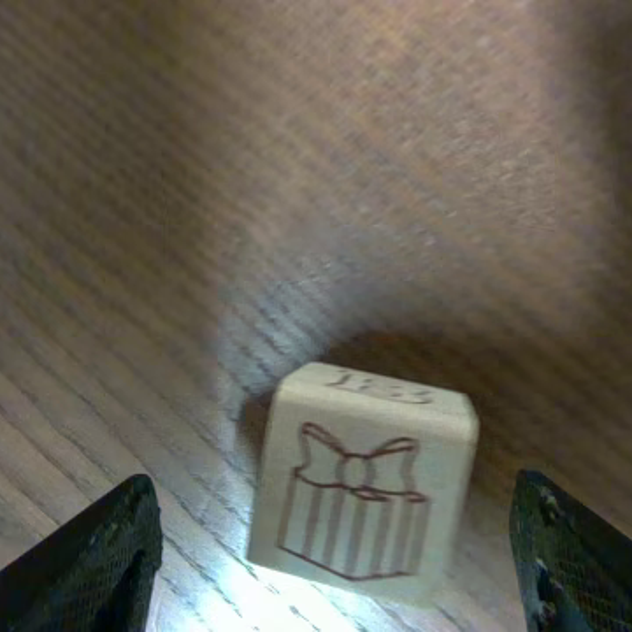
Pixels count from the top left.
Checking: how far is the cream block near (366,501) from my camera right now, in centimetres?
8.8 cm
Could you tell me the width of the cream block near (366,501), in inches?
1.2 in
